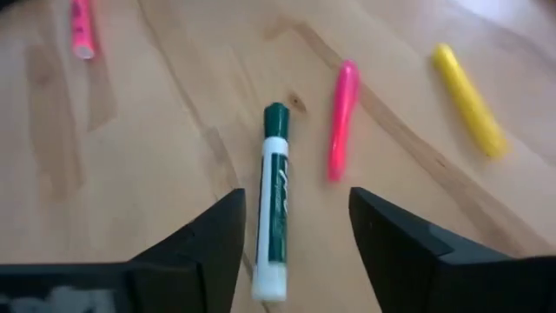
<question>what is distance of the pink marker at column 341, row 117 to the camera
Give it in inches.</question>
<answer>about 7.3 in</answer>
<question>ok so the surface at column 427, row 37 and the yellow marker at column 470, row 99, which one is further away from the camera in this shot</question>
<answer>the surface at column 427, row 37</answer>
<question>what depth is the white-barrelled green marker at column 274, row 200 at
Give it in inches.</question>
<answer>about 6.3 in</answer>
